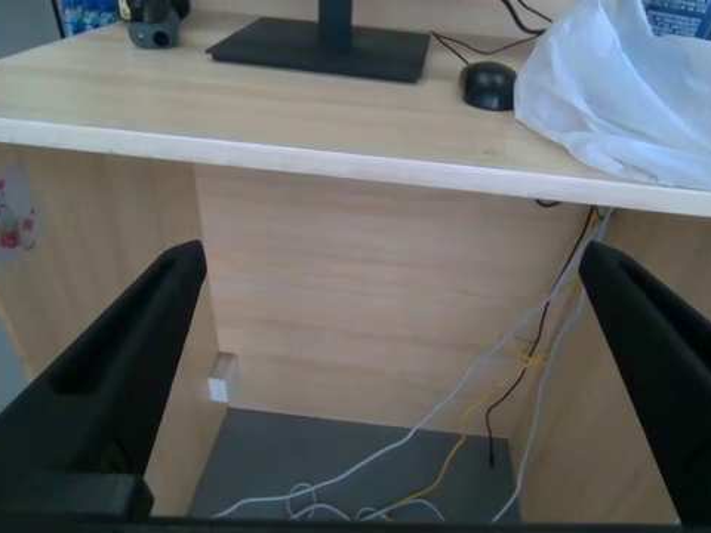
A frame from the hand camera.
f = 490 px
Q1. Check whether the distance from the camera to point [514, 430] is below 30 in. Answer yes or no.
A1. No.

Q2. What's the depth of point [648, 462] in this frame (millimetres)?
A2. Roughly 650 mm from the viewpoint.

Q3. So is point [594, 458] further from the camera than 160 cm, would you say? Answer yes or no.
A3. No.

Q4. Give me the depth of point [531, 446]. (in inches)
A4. The depth is 41.9 in.

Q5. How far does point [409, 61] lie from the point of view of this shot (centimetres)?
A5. Somewhere near 52.2 cm.

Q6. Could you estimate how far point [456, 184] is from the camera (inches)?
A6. The camera is 13.1 in from point [456, 184].

